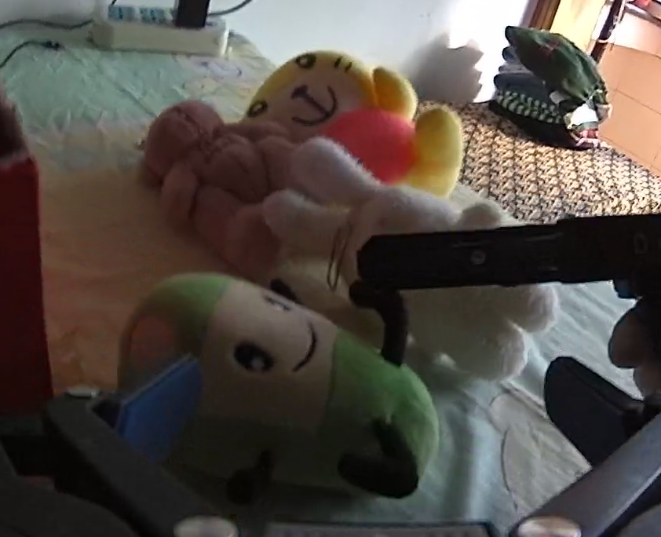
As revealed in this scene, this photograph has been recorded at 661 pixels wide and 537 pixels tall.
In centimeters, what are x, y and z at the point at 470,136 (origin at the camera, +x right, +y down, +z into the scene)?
(26.0, -24.4, 105.0)

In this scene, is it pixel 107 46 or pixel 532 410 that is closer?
pixel 532 410

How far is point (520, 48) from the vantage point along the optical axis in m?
1.16

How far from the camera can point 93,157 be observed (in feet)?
1.36

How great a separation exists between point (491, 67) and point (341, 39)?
543 millimetres

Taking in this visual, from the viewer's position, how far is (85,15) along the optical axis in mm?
677

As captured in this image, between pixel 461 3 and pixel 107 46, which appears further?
pixel 461 3

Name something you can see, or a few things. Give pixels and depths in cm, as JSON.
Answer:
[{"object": "power strip", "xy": [162, 36], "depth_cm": 63.1}, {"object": "green-and-white plush toy", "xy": [284, 389], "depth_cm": 19.5}]

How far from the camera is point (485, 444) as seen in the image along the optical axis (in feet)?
0.92

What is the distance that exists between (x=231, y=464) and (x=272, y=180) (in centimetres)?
20.1

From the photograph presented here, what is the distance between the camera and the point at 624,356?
19.4cm

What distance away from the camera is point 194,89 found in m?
0.57

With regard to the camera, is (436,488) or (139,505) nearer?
(139,505)

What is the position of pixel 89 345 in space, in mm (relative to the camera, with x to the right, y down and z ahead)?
(-119, 39, 270)

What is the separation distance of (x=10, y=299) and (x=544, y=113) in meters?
1.17

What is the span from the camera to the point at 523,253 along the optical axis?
0.17 meters

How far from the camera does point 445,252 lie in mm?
178

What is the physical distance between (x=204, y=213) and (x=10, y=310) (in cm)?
19.0
